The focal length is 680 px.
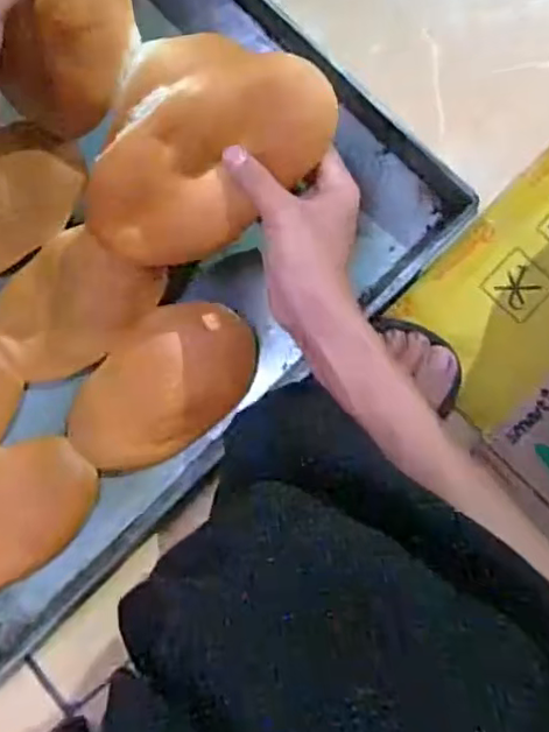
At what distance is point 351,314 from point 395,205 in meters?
0.20

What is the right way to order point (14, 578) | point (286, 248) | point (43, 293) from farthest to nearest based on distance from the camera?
point (14, 578), point (43, 293), point (286, 248)

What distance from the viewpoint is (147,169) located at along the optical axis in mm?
449

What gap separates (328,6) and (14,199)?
331 mm

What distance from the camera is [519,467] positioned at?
61.6 cm

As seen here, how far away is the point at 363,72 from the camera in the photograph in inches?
23.20

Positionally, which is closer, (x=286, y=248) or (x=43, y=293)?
(x=286, y=248)

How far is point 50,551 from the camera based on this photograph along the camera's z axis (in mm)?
634

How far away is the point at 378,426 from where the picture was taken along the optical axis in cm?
42.7

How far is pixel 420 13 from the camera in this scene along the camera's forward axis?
582 mm

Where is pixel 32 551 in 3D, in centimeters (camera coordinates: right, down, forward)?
(-21.7, 15.9, 63.1)

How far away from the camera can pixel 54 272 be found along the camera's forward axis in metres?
0.56

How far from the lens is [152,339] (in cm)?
58.0

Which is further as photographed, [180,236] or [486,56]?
[486,56]

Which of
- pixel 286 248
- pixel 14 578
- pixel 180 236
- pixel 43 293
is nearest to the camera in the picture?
pixel 286 248

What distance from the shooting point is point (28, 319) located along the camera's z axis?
57.9 centimetres

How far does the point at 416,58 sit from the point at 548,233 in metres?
0.19

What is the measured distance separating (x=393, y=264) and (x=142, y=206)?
0.23m

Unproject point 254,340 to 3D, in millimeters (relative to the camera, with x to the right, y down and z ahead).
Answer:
(-19, -26, 610)

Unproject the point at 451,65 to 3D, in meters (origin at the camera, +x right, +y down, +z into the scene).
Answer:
(0.161, -0.272, 0.594)

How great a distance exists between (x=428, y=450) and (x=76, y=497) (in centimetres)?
34.4

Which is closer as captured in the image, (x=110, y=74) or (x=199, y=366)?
(x=110, y=74)

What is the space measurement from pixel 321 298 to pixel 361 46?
292 mm
